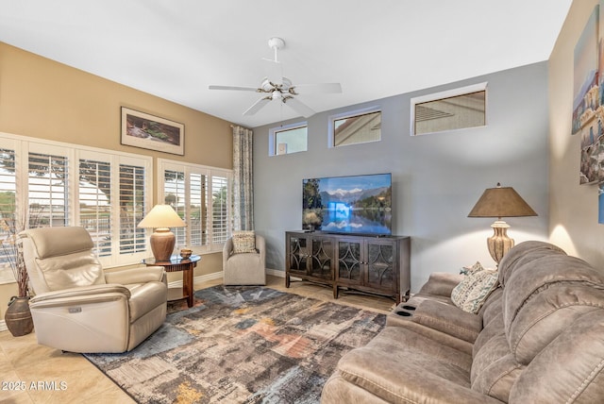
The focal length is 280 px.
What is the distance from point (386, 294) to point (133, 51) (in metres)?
3.98

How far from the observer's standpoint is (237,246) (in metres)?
4.59

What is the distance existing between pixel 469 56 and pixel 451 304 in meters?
2.53

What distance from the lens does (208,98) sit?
412 cm

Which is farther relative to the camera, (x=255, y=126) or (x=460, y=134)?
(x=255, y=126)

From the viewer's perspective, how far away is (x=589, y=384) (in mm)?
689

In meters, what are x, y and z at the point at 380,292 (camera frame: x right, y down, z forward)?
(1.00, 1.15, 3.53)

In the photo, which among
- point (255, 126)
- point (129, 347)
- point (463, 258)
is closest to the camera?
point (129, 347)

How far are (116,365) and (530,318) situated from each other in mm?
2702

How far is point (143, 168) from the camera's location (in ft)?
12.9

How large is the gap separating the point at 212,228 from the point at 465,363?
13.6ft

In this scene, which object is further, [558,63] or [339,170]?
[339,170]

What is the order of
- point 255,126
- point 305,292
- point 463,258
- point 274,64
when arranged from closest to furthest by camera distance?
point 274,64 < point 463,258 < point 305,292 < point 255,126

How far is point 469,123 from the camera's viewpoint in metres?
3.54

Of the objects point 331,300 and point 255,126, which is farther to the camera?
point 255,126

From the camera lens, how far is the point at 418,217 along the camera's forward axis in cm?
376

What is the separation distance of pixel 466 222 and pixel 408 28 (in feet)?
7.56

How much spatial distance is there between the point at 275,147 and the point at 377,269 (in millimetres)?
3027

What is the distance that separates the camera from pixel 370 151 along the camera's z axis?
417cm

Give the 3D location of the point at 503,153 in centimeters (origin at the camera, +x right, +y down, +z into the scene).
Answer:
(236, -57, 325)

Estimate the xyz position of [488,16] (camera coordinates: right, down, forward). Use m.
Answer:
(1.57, -1.56, 2.34)

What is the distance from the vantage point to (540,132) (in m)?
3.05

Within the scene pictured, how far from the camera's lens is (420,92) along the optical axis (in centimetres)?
376
